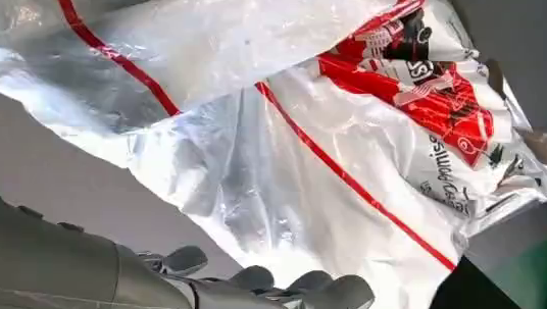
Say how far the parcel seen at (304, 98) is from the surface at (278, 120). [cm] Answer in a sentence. That's roughly 1.7 centimetres.
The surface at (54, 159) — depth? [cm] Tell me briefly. Somewhere near 23.9 centimetres.
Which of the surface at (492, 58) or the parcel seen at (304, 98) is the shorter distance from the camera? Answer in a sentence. The nearer one is the parcel seen at (304, 98).
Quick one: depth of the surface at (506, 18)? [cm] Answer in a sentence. It's roughly 29.1 centimetres from the lens.
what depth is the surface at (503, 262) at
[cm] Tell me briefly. Roughly 43.2 centimetres.
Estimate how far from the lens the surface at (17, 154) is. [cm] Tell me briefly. 23.2 centimetres or so.
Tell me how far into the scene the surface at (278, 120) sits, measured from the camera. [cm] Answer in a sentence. I'd estimate 22.1 centimetres.
